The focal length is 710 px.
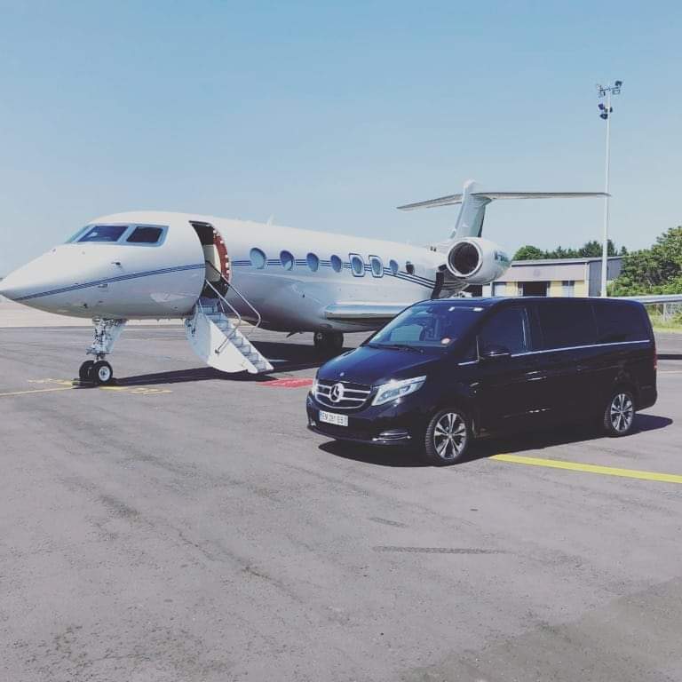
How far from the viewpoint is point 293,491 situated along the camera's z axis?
6637 millimetres

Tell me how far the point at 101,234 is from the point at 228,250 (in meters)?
3.07

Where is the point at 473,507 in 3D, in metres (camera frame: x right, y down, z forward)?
(1.16, 1.45, 6.18)

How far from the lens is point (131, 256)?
1443 cm

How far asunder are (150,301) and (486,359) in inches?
353

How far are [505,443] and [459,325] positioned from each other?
1.68 meters

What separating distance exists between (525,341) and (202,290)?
9287mm

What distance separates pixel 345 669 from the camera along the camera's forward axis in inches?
136

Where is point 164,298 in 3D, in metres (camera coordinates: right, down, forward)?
(-3.78, -0.90, 15.18)

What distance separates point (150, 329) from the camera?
37438 mm

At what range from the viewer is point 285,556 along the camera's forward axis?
497 cm

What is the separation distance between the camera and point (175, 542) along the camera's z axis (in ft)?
17.2

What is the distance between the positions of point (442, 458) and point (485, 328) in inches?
66.5

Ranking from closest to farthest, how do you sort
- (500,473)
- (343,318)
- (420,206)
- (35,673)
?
(35,673)
(500,473)
(343,318)
(420,206)

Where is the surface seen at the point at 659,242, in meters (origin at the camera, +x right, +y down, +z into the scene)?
(30.45, -9.39, 67.69)

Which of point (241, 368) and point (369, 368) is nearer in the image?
point (369, 368)

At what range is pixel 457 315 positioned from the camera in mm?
8727

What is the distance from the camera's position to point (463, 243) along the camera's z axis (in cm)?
2394

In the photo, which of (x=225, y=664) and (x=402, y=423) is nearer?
(x=225, y=664)

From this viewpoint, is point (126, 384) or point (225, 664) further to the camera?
point (126, 384)

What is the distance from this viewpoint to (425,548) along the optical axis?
5.16 metres

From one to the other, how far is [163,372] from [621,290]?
5367cm

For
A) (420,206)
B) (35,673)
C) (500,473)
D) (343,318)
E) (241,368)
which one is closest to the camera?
(35,673)
